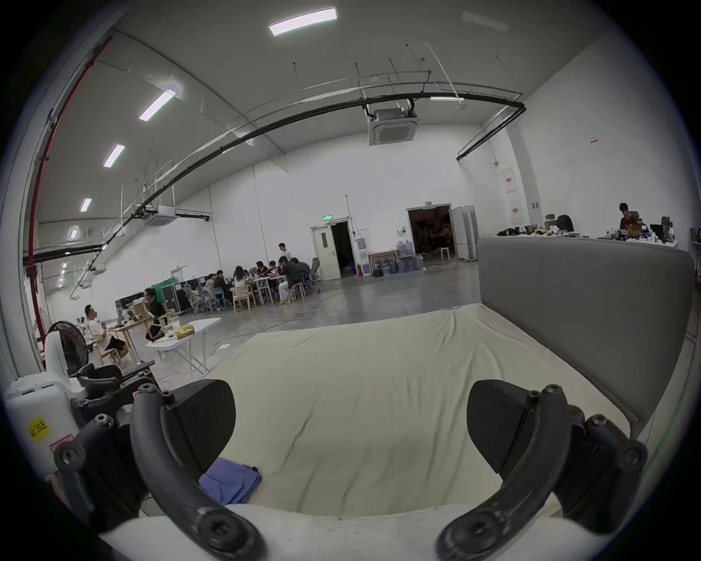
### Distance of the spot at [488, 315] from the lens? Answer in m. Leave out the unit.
1.18

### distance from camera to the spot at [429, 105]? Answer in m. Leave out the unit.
4.73

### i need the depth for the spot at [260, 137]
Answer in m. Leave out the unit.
5.00

